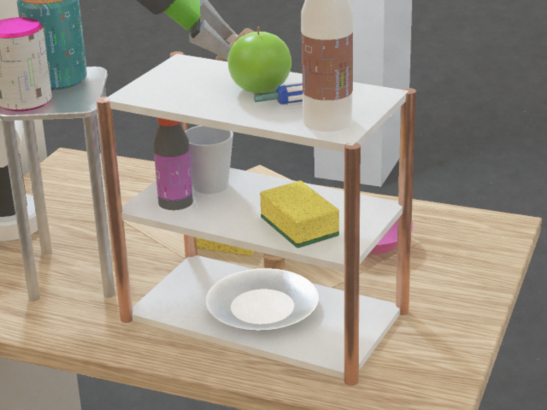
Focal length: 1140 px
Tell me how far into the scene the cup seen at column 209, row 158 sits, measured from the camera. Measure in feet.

Estimated at 5.1 feet.

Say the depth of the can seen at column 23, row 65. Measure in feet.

Roughly 4.9 feet from the viewpoint.

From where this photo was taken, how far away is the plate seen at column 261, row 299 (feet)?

Estimated at 5.3 feet.

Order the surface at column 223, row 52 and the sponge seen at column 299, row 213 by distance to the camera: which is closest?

The sponge seen at column 299, row 213 is in front.

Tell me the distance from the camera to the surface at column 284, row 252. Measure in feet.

The surface at column 284, row 252 sits about 4.7 feet away.

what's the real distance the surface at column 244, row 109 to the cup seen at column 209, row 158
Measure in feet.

My estimate is 0.5 feet.

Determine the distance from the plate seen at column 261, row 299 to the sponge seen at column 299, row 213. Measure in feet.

~0.8 feet

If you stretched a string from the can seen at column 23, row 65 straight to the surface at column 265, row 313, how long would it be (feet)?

I get 1.5 feet.

